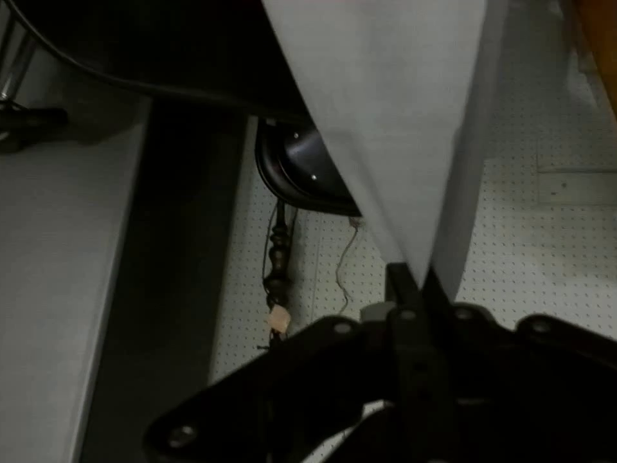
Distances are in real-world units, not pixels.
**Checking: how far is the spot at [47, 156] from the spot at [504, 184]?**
About 1.097m

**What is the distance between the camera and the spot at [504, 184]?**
About 1.241m

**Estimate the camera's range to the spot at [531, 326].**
About 0.118m

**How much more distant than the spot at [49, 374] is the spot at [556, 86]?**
About 0.392m

